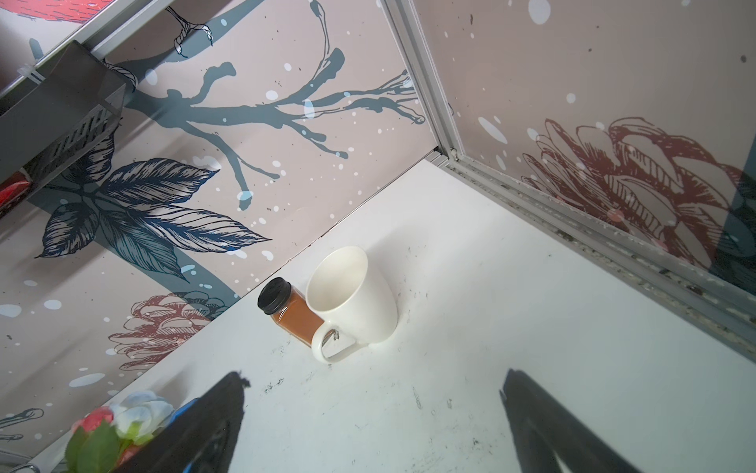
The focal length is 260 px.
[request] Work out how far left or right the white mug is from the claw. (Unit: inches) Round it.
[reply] 1 left
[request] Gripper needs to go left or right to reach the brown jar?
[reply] left
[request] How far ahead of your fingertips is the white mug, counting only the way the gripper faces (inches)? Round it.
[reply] 6
